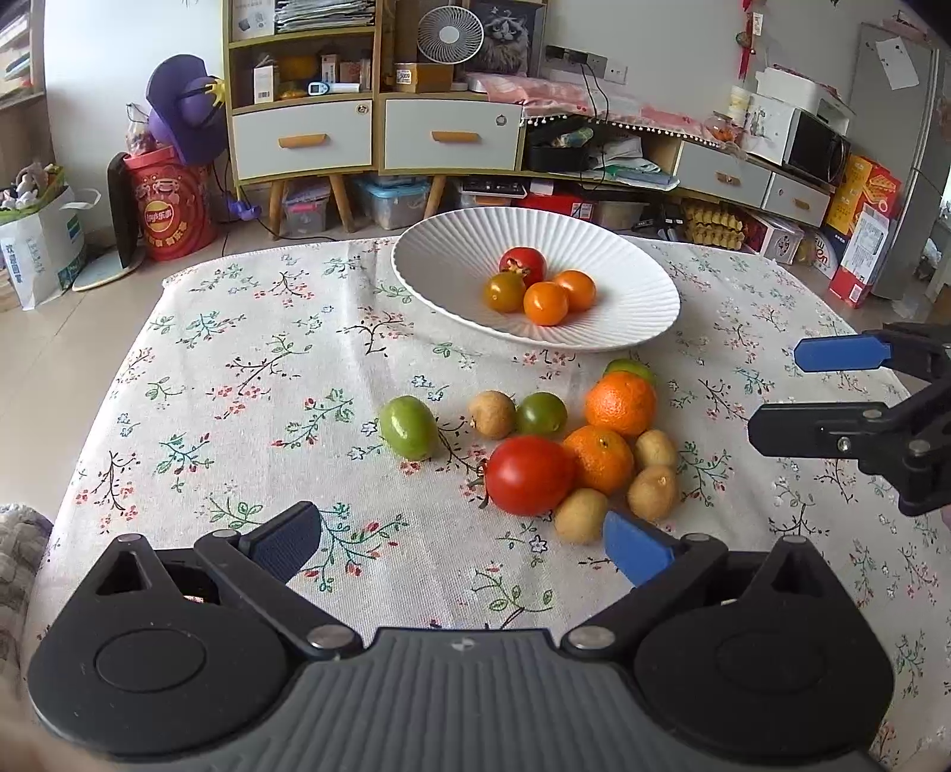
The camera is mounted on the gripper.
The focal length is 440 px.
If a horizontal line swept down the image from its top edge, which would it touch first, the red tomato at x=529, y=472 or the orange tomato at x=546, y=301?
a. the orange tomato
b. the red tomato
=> a
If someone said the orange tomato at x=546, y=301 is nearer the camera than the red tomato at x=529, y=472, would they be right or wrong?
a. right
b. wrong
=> b
